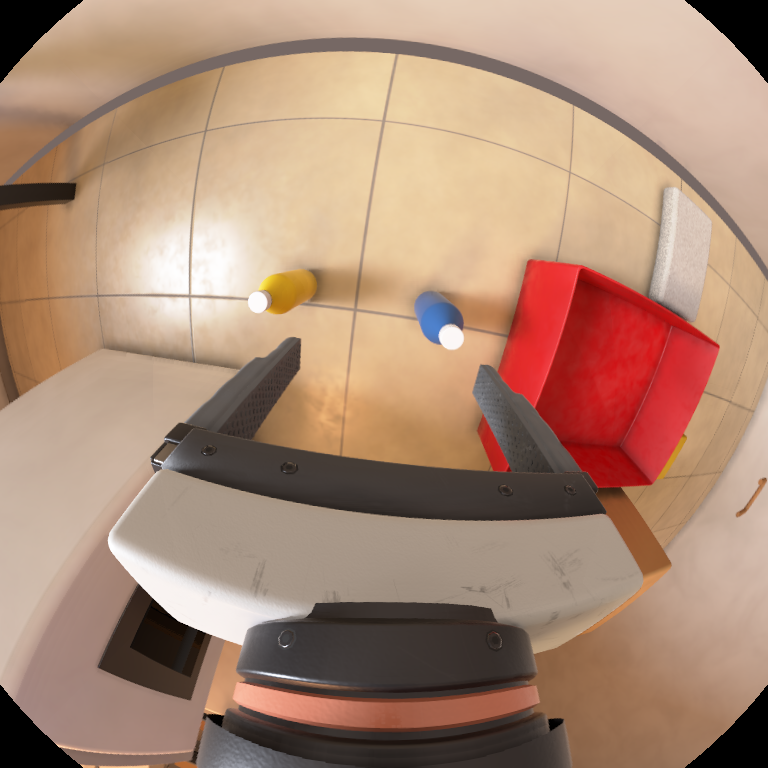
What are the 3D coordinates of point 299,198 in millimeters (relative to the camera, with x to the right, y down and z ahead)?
(-173, -380, 502)

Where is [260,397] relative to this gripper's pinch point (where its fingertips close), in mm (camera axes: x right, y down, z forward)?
(-64, 20, -74)

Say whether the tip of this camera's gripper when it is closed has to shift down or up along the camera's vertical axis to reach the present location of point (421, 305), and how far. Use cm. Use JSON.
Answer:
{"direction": "up", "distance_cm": 12.4}

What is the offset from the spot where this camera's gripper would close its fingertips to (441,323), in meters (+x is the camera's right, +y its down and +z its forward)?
(0.078, -0.073, 0.199)

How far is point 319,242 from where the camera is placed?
1.781 feet

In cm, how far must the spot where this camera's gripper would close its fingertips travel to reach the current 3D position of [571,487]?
15.1

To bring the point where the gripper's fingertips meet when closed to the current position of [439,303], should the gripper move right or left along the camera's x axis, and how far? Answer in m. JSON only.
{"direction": "right", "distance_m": 0.082}

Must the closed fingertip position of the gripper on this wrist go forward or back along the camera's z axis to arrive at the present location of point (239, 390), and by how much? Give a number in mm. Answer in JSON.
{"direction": "back", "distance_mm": 87}

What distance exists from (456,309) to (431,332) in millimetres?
57

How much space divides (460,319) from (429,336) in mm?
55

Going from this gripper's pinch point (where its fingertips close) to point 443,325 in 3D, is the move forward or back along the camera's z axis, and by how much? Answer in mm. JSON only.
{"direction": "forward", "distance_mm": 193}

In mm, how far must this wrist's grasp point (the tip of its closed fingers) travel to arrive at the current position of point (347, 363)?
456

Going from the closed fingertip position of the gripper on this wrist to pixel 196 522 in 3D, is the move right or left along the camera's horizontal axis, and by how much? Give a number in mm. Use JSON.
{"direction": "left", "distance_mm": 43}

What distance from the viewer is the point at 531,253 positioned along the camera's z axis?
0.533 meters

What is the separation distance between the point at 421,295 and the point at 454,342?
22.0 cm

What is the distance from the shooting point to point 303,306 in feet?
1.972

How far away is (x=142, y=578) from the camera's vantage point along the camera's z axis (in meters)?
0.038

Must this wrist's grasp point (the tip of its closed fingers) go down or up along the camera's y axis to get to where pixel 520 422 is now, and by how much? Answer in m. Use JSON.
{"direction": "down", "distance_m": 0.032}

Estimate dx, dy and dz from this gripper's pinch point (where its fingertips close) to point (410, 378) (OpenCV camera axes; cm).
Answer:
(5.6, 0.0, 45.8)

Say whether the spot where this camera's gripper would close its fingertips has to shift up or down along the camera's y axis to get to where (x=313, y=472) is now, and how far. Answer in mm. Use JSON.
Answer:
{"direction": "down", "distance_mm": 35}
